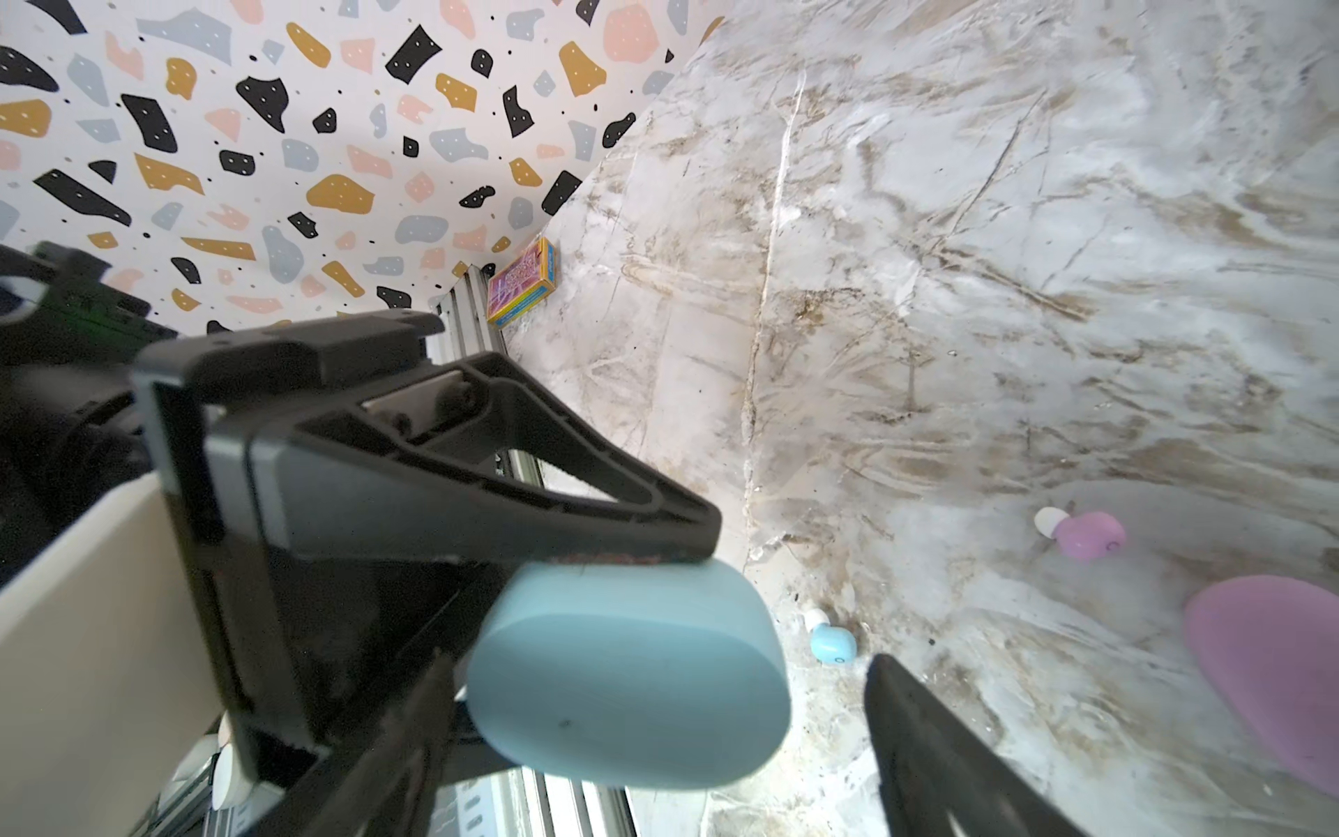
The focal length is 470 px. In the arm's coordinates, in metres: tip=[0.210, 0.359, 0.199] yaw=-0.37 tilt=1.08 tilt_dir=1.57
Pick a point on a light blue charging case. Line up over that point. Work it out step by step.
Light blue charging case: at (630, 674)
Where the gripper would land: (652, 681)
Offset right in the image ~ 0.005 m, ignoring height (the point only appears left of the landing spot because of the viewpoint)
Offset up in the image ~ 0.001 m
Image right, in the arm's axes = (cos(yaw), sin(yaw)) = (cos(-0.37), sin(-0.37)) = (0.932, -0.362)
Image up, in the arm's axes = (-sin(yaw), cos(yaw)) = (0.362, 0.932)
Move = offset right * image right + offset up * image up = 0.005 * (0.932, -0.362) + 0.001 * (0.362, 0.932) = (0.005, -0.001) m
Goal = tip + move = (0.210, 0.359) + (0.005, -0.001) = (0.215, 0.358) m
Distance to move = sqrt(0.005**2 + (-0.001)**2) = 0.005 m
Lined up already (within 0.02 m)? 0.005 < 0.02, so yes
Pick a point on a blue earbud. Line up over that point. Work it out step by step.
Blue earbud: at (832, 642)
Where the gripper would land: (652, 681)
Offset right in the image ~ -0.008 m, ignoring height (the point only appears right of the landing spot because of the viewpoint)
Offset up in the image ~ 0.015 m
Image right, in the arm's axes = (cos(yaw), sin(yaw)) = (cos(-0.37), sin(-0.37)) = (0.932, -0.362)
Image up, in the arm's axes = (-sin(yaw), cos(yaw)) = (0.362, 0.932)
Move = offset right * image right + offset up * image up = -0.008 * (0.932, -0.362) + 0.015 * (0.362, 0.932) = (-0.002, 0.017) m
Goal = tip + move = (0.210, 0.359) + (-0.002, 0.017) = (0.208, 0.376) m
Distance to move = sqrt((-0.002)**2 + 0.017**2) = 0.017 m
Lined up already (within 0.02 m)? 0.017 < 0.02, so yes
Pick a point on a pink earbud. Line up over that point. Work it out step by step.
Pink earbud: at (1083, 534)
Where the gripper would land: (652, 681)
Offset right in the image ~ 0.098 m
Offset up in the image ~ 0.048 m
Image right, in the arm's axes = (cos(yaw), sin(yaw)) = (cos(-0.37), sin(-0.37)) = (0.932, -0.362)
Image up, in the arm's axes = (-sin(yaw), cos(yaw)) = (0.362, 0.932)
Move = offset right * image right + offset up * image up = 0.098 * (0.932, -0.362) + 0.048 * (0.362, 0.932) = (0.109, 0.009) m
Goal = tip + move = (0.210, 0.359) + (0.109, 0.009) = (0.319, 0.368) m
Distance to move = sqrt(0.109**2 + 0.009**2) = 0.109 m
Lined up already (within 0.02 m)? 0.109 >= 0.02, so no
